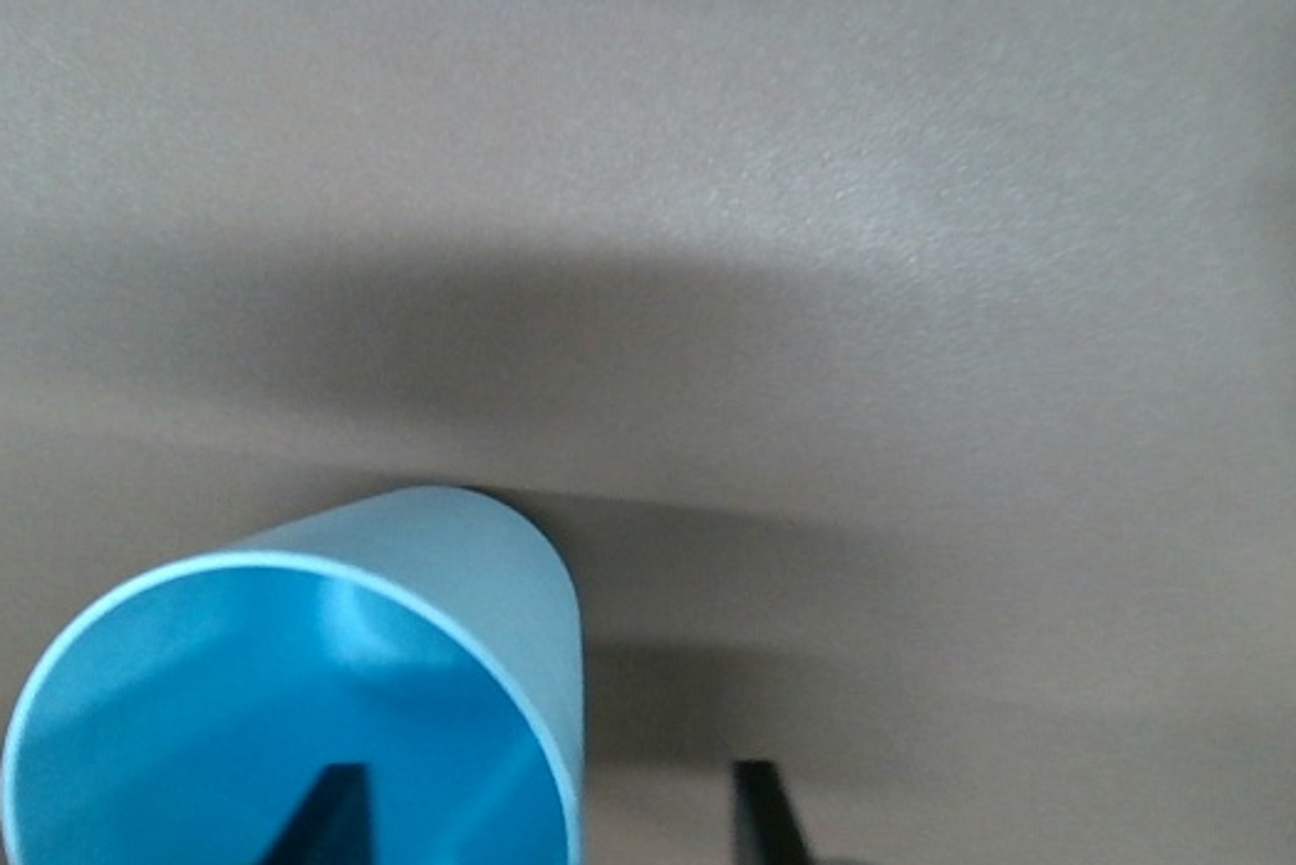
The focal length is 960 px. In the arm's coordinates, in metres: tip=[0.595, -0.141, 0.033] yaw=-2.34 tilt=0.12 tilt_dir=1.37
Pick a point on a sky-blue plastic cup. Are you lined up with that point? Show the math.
Sky-blue plastic cup: pixel (291, 769)
Where the gripper would land: (552, 799)
Error right in the image: about -0.052 m
Error up in the image: about -0.004 m
Image right, in the arm's axes = (cos(yaw), sin(yaw)) = (cos(-2.34), sin(-2.34)) = (-0.696, -0.718)
Image up, in the arm's axes = (-sin(yaw), cos(yaw)) = (0.718, -0.696)
Move = error right * image right + error up * image up = -0.052 * (-0.696, -0.718) + (-0.004) * (0.718, -0.696) = (0.033, 0.040) m
Goal = tip + move = (0.595, -0.141) + (0.033, 0.040) = (0.628, -0.101) m
Length of the move = sqrt(0.033^2 + 0.040^2) = 0.052 m
Lined up (within 0.02 m)? 0.052 >= 0.02, so no
